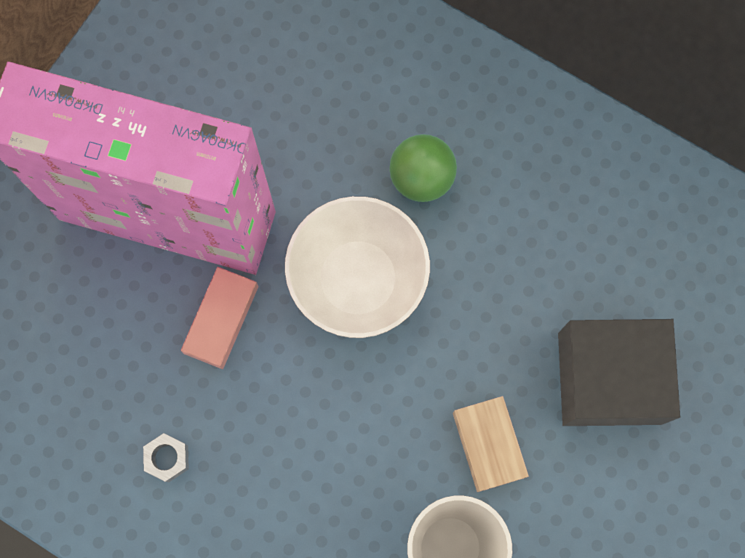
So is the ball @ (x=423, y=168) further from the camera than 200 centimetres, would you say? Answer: no
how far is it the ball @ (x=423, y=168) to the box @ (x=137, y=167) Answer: 25.0 centimetres
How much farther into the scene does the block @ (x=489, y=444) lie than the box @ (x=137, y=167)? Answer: 14.3 centimetres
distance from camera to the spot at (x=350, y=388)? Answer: 93.0 centimetres
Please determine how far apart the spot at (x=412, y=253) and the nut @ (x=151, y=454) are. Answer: 25.8 centimetres
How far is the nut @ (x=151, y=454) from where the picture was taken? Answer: 90.2 centimetres
